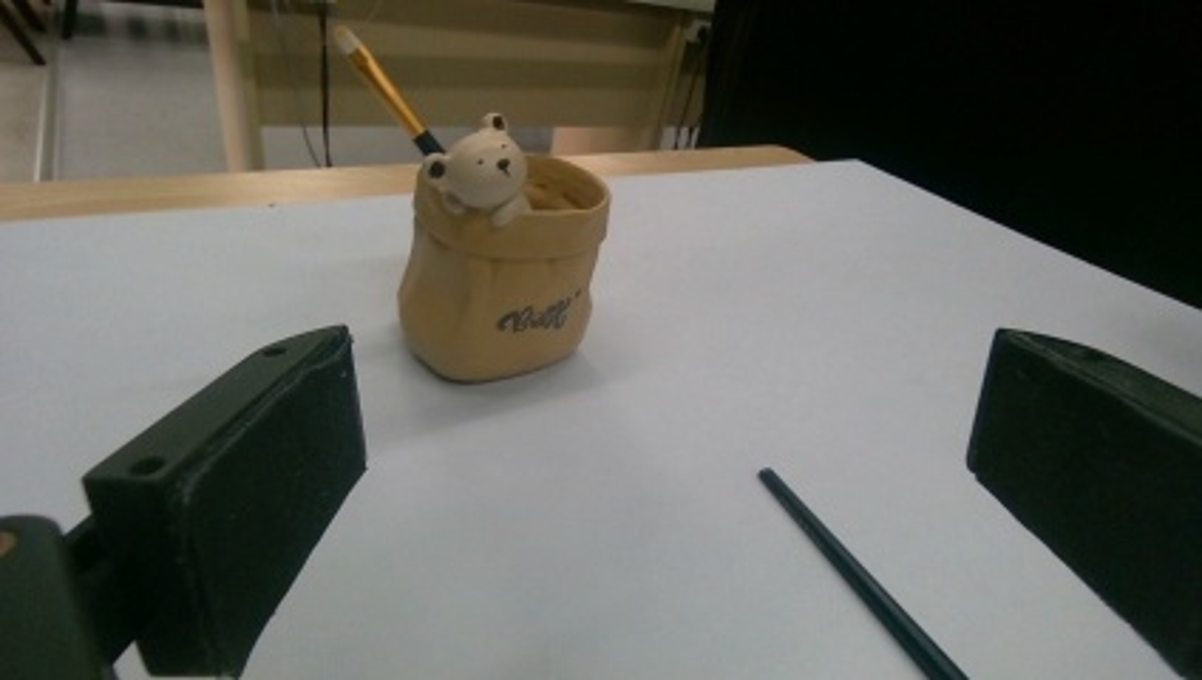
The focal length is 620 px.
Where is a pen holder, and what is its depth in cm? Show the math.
Position in the image: (494, 304)
Opposite edges: (413, 253), (586, 283)
Apparent size = sqrt((586 - 413)^2 + (283 - 253)^2) = 176 px
True size: about 7.0 cm
Distance = focal length * true size / apparent size = 620 * 7.0 / 176 = 24.7 cm
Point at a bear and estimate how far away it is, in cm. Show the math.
Position in the image: (474, 174)
Opposite edges: (460, 140), (509, 219)
Apparent size = sqrt((509 - 460)^2 + (219 - 140)^2) = 93 px
True size: about 3.1 cm
Distance = focal length * true size / apparent size = 620 * 3.1 / 93 = 20.7 cm
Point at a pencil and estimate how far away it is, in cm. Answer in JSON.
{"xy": [854, 576], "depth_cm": 20.6}
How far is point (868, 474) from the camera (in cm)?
25.5
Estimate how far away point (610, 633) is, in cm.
17.8
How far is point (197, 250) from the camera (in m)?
0.30
